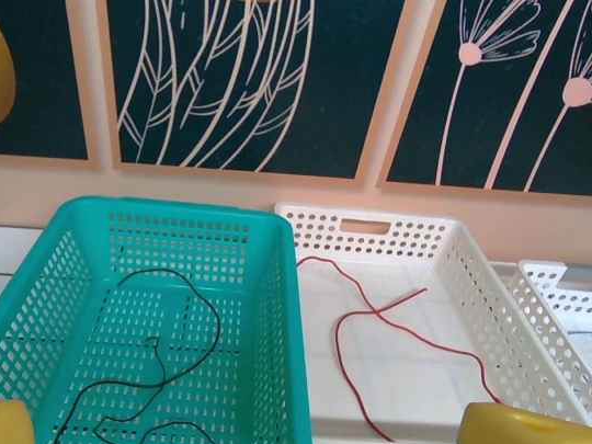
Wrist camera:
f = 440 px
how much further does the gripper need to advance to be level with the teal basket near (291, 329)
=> approx. 24.0 centimetres
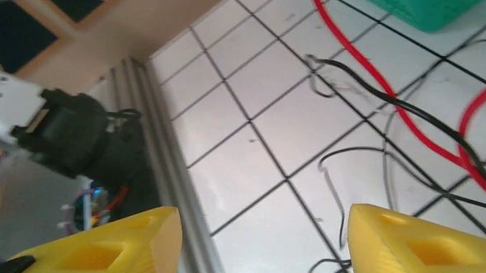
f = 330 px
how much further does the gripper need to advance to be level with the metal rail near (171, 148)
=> approx. 30.0 centimetres
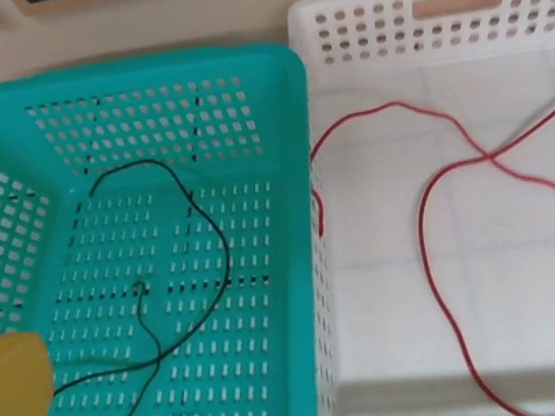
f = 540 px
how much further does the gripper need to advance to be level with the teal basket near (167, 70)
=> approx. 29.0 centimetres
